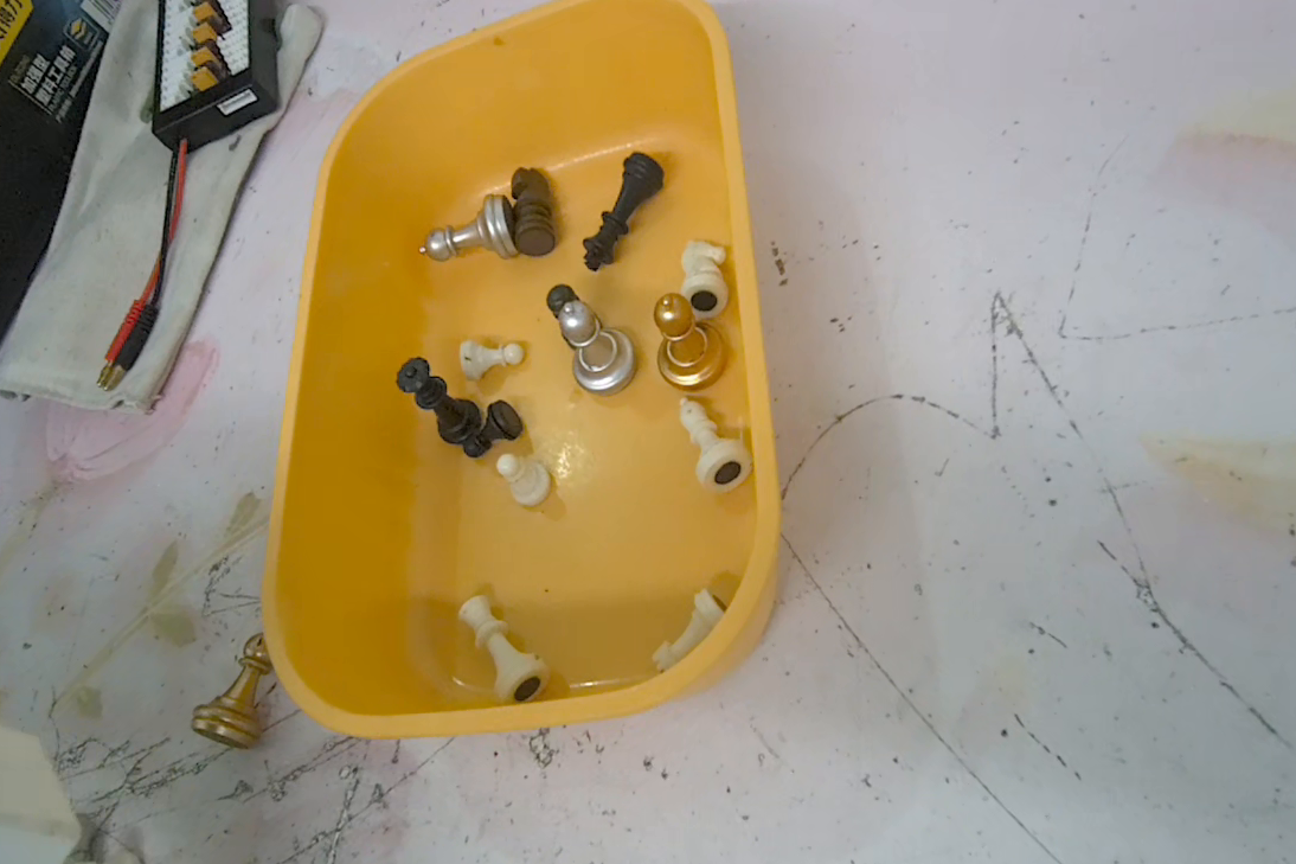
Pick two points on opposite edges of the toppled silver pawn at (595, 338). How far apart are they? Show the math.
True size ≈ 3.5 cm
Opposite edges: (581, 300), (615, 391)
Size in the image = √((615 − 581)² + (391 − 300)²) = 97 px
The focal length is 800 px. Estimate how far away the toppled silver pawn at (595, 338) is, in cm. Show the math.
Depth = focal length × true size ÷ size in the image = 800 × 3.5 ÷ 97 = 28.9 cm
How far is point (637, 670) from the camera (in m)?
0.267
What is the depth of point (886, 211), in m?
0.298
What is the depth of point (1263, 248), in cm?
24.9
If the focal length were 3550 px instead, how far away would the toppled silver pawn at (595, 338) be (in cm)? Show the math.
Depth = focal length × true size ÷ size in the image = 3550 × 3.5 ÷ 97 = 128.1 cm
